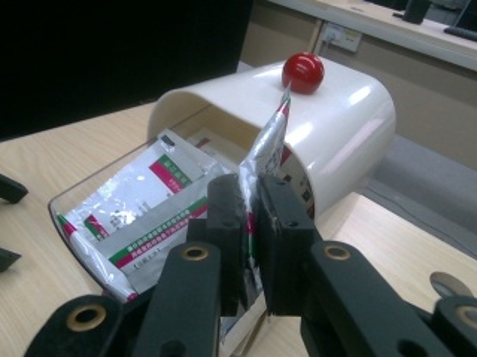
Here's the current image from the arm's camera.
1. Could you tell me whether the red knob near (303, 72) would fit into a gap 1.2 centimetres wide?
No.
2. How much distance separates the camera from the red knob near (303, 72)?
Maybe 19.7 centimetres.
